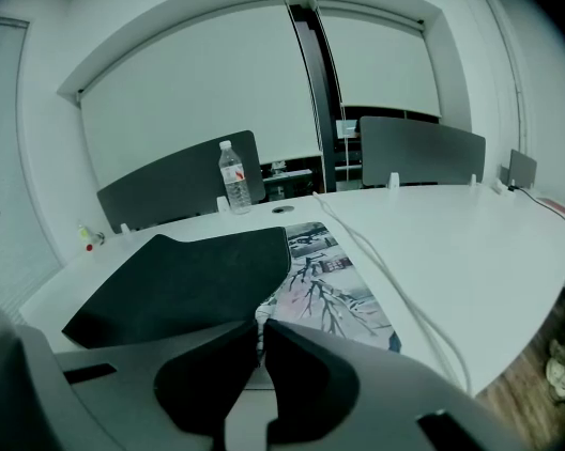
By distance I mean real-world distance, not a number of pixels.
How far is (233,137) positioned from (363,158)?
0.436 meters

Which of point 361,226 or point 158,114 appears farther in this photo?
point 158,114

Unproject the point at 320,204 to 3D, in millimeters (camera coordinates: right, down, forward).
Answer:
(113, -62, 480)

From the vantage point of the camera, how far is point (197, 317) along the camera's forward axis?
0.460ft

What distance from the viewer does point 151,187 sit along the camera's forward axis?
510 mm

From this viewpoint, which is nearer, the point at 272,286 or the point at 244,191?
the point at 272,286

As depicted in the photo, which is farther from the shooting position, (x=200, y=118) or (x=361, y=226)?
(x=200, y=118)

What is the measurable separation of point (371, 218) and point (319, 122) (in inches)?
20.99

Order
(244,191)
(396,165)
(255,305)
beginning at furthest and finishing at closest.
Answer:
(396,165) → (244,191) → (255,305)

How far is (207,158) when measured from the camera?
494 mm

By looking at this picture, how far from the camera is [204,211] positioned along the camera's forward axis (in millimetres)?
568

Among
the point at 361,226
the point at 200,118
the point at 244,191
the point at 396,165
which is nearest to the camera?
the point at 361,226

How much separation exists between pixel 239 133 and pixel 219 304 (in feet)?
1.648

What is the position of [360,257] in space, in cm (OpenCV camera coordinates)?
(11.7, 4.6, 23.2)

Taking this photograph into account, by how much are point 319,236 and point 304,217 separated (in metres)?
0.111

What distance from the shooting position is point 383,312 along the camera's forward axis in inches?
5.50

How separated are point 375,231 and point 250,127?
2.048 feet

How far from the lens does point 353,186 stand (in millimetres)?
816

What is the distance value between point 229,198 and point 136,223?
0.499 m

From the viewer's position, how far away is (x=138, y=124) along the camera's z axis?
0.547 m

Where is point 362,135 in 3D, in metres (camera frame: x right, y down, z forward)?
(0.270, -0.302, 0.493)

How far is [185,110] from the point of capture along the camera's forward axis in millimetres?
566

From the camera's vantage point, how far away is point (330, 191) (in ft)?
2.589
